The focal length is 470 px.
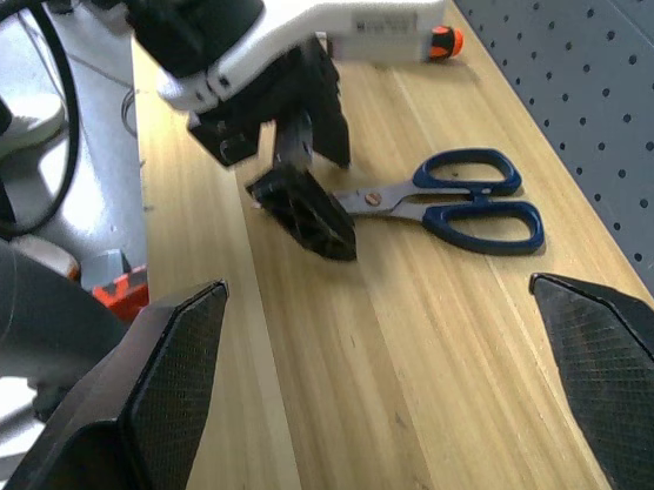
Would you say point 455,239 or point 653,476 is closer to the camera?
point 653,476

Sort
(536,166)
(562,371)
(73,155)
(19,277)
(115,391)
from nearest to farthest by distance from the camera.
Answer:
1. (115,391)
2. (562,371)
3. (73,155)
4. (536,166)
5. (19,277)

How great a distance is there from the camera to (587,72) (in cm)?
30.1

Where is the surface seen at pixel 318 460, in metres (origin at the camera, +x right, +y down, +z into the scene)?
(-0.004, 0.096, 0.204)

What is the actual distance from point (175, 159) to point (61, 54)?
11.4 centimetres

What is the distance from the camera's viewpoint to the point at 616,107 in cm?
28.2

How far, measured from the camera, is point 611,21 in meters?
0.278

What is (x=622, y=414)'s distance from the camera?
0.072 metres

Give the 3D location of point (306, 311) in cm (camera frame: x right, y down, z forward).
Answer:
(-1.1, 3.5, 24.1)

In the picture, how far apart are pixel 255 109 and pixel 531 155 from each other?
0.714 feet

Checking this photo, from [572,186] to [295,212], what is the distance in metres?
0.211

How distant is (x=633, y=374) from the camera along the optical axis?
70 millimetres

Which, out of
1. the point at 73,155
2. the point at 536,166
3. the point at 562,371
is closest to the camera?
the point at 562,371

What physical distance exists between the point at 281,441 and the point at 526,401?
0.123 m

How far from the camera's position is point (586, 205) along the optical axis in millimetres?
309

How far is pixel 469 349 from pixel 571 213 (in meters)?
0.131

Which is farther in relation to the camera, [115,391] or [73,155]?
[73,155]

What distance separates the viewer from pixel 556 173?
32.3 centimetres

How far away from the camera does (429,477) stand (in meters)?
0.204

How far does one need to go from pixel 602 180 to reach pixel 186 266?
0.264 metres

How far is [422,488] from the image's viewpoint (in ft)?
0.664

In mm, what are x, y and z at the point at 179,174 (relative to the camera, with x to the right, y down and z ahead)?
(-90, -43, 286)

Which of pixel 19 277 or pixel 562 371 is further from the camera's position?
pixel 19 277
